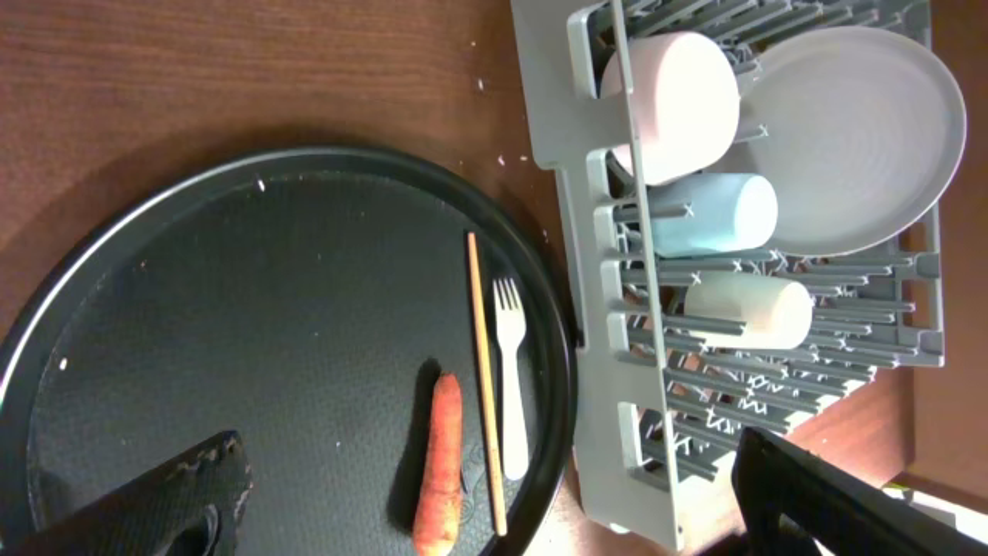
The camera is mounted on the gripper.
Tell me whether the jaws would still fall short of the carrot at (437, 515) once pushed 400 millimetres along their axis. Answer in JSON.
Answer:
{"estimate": false}
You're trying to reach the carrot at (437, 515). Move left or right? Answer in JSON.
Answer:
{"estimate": "left"}
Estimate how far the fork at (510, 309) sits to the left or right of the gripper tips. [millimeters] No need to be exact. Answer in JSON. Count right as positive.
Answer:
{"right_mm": 12}
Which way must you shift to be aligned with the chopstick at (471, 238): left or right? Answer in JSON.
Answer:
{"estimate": "left"}
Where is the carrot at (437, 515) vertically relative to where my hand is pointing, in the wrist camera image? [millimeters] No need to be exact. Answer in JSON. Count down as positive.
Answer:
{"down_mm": 227}
